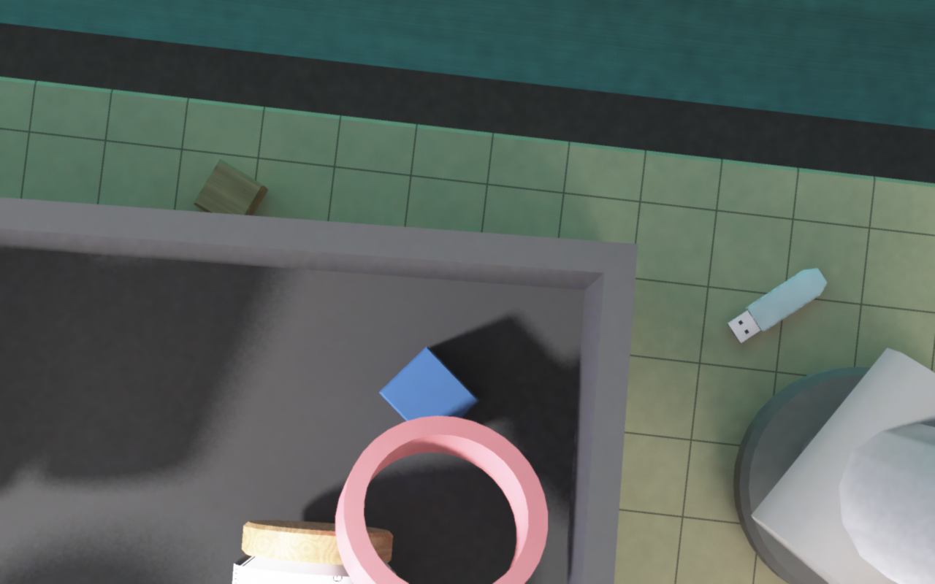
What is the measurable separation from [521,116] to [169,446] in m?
0.717

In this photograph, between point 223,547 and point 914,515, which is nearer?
point 914,515

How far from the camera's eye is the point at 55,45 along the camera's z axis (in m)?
1.853

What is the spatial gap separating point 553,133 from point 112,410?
0.724 metres

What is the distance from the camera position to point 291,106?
185.2 cm

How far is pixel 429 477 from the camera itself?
119.0 cm

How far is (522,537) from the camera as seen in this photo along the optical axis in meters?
1.121

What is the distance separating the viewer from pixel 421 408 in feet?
3.789

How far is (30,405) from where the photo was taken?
1191mm

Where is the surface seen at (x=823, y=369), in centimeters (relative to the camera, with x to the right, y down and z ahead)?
(17.4, 3.8, 119.6)

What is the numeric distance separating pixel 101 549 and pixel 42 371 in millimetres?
91

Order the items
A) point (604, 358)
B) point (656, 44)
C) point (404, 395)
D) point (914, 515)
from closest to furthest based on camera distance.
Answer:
point (914, 515), point (604, 358), point (404, 395), point (656, 44)

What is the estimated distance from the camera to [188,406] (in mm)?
1191

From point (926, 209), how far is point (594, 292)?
199mm

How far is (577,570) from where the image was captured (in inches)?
42.12

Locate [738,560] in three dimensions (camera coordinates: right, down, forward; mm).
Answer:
(132, 131, 1192)

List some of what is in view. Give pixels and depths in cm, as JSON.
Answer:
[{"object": "cube", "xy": [230, 192], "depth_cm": 117.4}, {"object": "block", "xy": [428, 390], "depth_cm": 115.5}]

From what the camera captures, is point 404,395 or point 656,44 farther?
point 656,44
